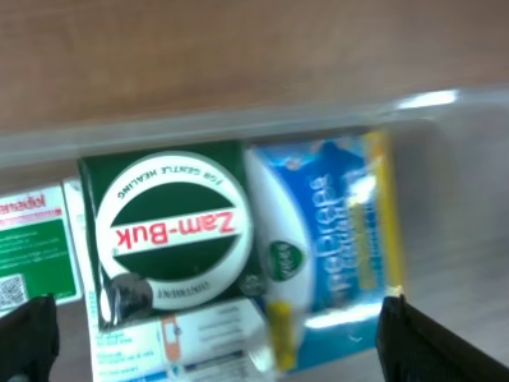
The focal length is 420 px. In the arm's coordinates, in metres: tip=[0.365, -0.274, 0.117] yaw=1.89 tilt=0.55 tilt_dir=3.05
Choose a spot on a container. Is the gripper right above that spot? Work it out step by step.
Container: pixel (481, 183)
Spot straight below the gripper: (175, 264)
Error right in the image: about 0.213 m
Error up in the image: about 0.036 m
Image right, in the arm's axes = (cos(yaw), sin(yaw)) = (cos(1.89), sin(1.89)) = (-0.314, 0.949)
Image up, in the arm's axes = (-sin(yaw), cos(yaw)) = (-0.949, -0.314)
Move = error right * image right + error up * image up = 0.213 * (-0.314, 0.949) + 0.036 * (-0.949, -0.314) = (-0.101, 0.191) m
Target = tip + move = (0.365, -0.274) + (-0.101, 0.191) = (0.264, -0.083) m
Length of the move = sqrt((-0.101)^2 + 0.191^2) = 0.216 m
Lined up (within 0.02 m)? 0.216 >= 0.02, so no
